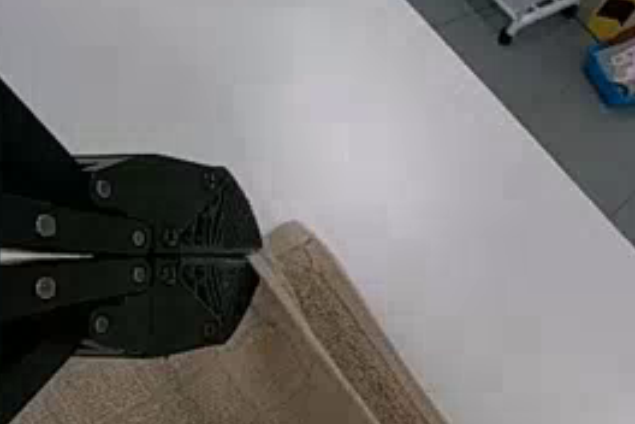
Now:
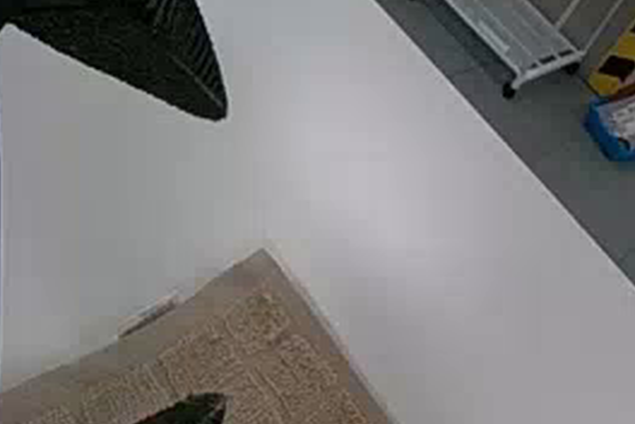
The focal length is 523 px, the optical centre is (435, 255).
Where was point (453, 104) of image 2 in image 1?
[435, 53]
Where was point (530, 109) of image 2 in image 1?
[527, 56]
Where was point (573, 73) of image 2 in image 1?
[571, 16]
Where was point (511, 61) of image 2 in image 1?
[507, 5]
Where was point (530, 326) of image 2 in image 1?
[510, 267]
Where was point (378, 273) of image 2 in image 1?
[364, 219]
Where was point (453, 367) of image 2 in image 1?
[436, 306]
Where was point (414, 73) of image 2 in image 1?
[396, 22]
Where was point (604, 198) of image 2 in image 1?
[602, 146]
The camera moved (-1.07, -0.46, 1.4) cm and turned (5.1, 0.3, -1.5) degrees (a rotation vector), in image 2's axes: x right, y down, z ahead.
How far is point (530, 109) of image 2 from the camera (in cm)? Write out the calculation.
In image 1: (527, 56)
Lens distortion: small
Corrected for the turn = (527, 56) rotated by (-5.1, -0.3, 1.5) degrees = (526, 110)
Disparity in x = 526 - 530 = -4 px, too small to triangulate
Depth by eye ~ 176.5 cm
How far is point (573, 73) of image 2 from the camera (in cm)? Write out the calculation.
In image 1: (571, 16)
Lens distortion: small
Corrected for the turn = (571, 16) rotated by (-5.1, -0.3, 1.5) degrees = (569, 74)
Disparity in x = 569 - 573 = -4 px, too small to triangulate
Depth by eye ~ 198.6 cm
